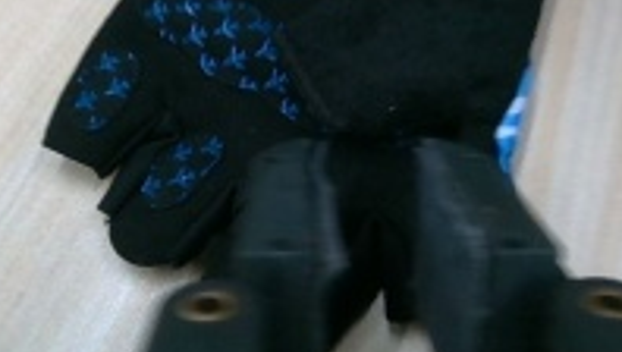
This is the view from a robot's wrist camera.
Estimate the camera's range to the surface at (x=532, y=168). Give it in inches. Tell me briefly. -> Measured from the camera, the surface at (x=532, y=168) is 5.3 inches away.
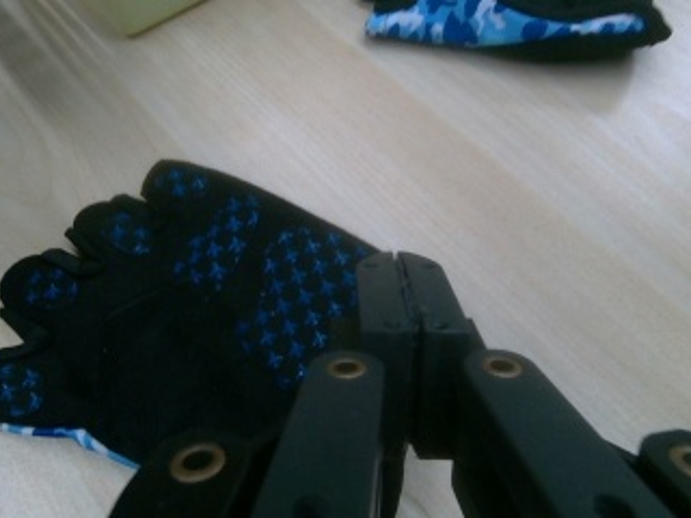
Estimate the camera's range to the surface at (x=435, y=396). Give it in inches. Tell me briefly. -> Measured from the camera, the surface at (x=435, y=396) is 3.0 inches away.
